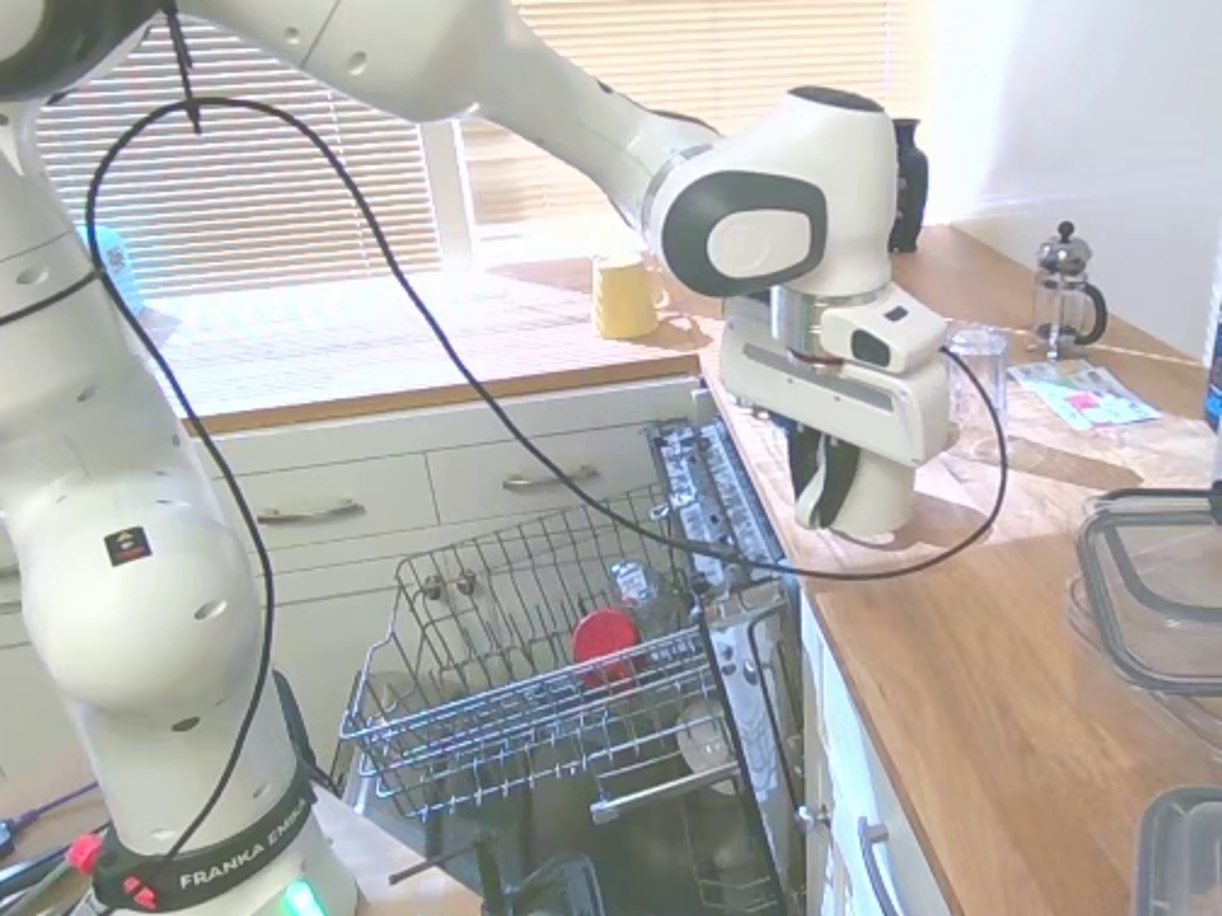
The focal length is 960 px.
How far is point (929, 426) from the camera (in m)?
0.67
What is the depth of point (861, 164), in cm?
62.0
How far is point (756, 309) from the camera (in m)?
0.76
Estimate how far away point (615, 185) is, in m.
0.69
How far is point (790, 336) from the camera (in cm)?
68.6
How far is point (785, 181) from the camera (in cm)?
60.2
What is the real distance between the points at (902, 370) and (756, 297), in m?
0.15
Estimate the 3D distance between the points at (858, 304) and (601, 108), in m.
0.22
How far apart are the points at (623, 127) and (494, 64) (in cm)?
14.5
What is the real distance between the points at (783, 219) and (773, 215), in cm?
0.8
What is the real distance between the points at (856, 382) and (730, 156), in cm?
19.4
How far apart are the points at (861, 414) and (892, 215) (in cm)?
14.6
